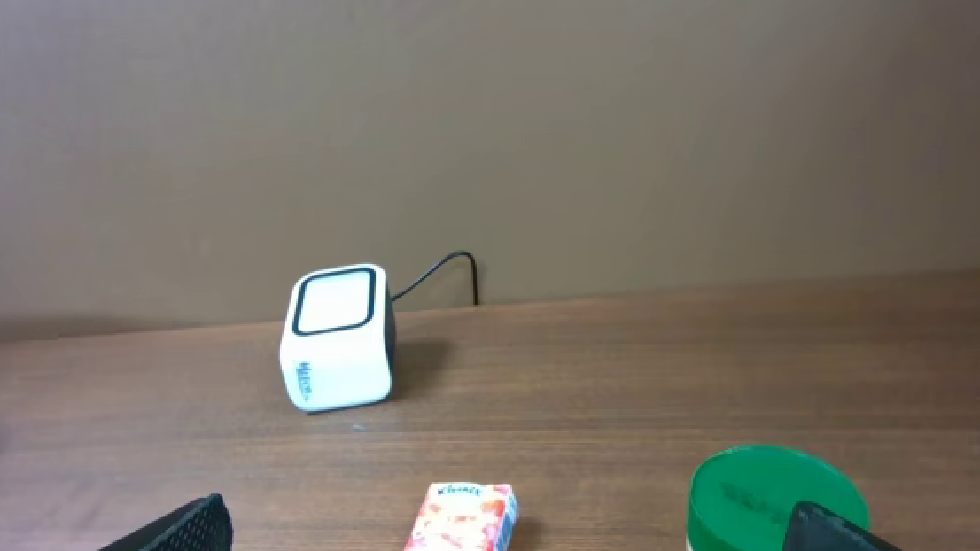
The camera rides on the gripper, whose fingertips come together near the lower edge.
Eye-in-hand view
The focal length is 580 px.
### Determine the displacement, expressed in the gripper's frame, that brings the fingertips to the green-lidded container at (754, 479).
right 9.8 cm, down 8.2 cm, forward 10.9 cm

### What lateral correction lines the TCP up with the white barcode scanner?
left 14.2 cm

